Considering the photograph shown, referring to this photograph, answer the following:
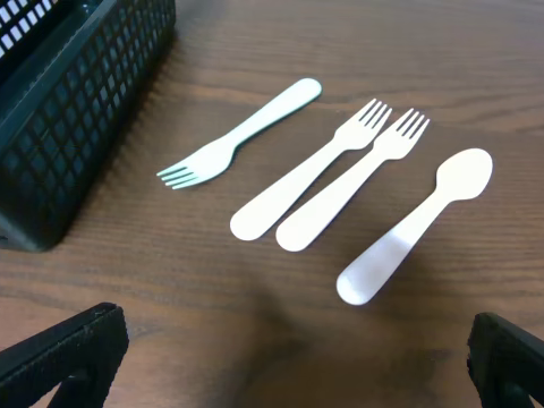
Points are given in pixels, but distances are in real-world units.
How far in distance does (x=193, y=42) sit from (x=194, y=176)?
163 millimetres

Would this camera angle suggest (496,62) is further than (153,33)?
Yes

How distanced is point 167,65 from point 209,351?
24.5 cm

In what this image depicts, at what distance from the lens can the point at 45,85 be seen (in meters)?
0.178

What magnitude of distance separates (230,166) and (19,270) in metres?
0.138

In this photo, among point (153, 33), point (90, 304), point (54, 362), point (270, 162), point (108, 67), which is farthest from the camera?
point (153, 33)

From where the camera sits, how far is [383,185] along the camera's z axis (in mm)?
258

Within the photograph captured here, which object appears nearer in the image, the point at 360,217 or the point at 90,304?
the point at 90,304

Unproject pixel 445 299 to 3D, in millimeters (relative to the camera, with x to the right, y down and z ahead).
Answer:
(102, 56, 210)

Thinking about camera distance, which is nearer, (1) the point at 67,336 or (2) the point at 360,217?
(1) the point at 67,336

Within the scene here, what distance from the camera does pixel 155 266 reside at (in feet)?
0.712

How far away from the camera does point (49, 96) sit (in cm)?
17.9

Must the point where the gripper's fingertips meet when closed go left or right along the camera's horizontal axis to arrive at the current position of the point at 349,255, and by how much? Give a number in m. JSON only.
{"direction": "right", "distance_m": 0.042}

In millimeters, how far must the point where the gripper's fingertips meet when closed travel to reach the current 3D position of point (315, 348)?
108

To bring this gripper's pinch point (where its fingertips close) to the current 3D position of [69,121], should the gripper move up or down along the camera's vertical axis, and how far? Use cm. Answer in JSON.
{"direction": "up", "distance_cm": 7.8}

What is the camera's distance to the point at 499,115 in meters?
0.306

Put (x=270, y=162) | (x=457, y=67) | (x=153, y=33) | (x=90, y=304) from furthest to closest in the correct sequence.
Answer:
(x=457, y=67), (x=153, y=33), (x=270, y=162), (x=90, y=304)

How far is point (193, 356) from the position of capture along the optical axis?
190mm

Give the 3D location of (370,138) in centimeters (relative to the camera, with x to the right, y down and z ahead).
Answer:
(7.7, -5.1, 28.2)

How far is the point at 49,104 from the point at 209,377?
153mm

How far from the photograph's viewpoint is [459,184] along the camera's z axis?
0.258m

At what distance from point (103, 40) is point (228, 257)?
146 mm

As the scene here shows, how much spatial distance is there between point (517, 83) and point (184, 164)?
31.7cm

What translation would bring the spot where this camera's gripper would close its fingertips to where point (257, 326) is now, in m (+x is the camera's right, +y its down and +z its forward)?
(-0.013, 0.032, 0.104)

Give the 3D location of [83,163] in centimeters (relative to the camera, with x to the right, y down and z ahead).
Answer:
(-11.3, -2.4, 22.7)

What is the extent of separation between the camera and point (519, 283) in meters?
0.216

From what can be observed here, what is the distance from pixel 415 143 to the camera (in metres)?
0.282
